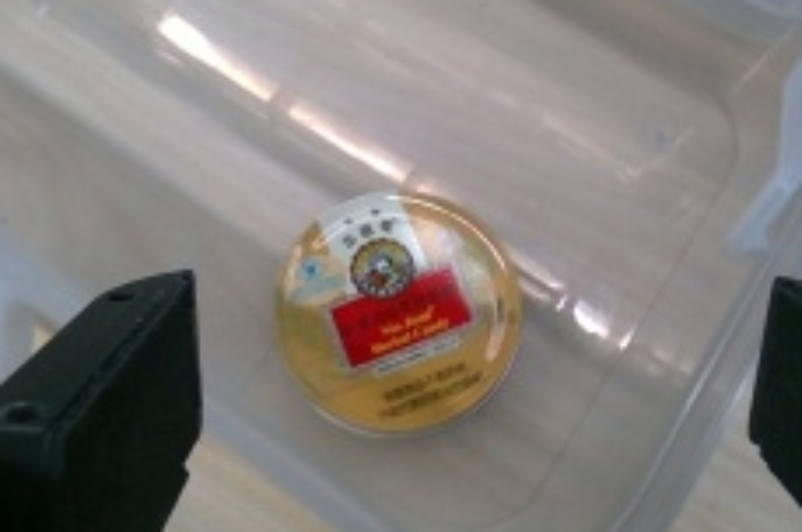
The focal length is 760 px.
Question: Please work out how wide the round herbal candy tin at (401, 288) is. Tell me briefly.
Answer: Approximately 6.9 cm.

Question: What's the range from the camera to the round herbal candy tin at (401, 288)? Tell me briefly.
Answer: The depth is 21.7 cm.

